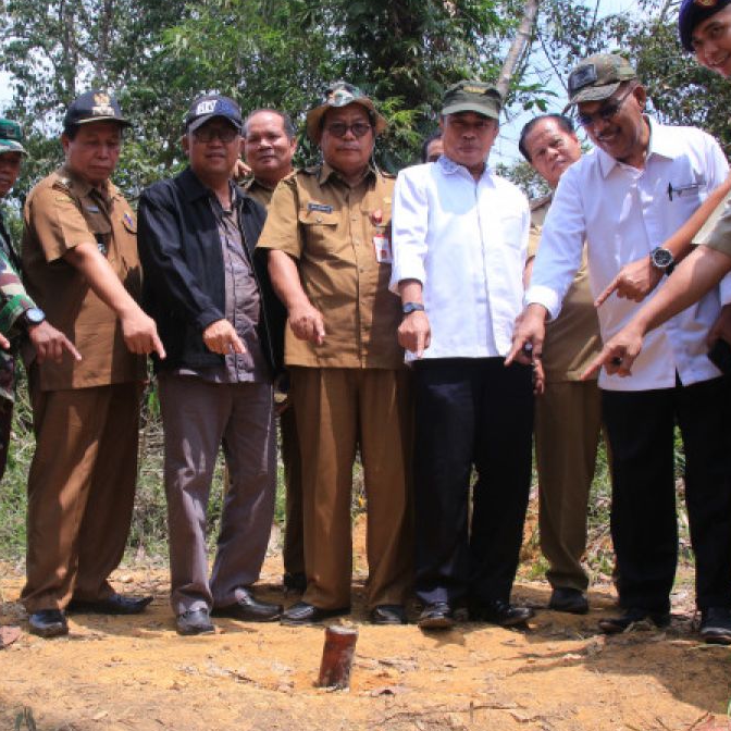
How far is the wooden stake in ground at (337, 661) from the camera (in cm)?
331.6
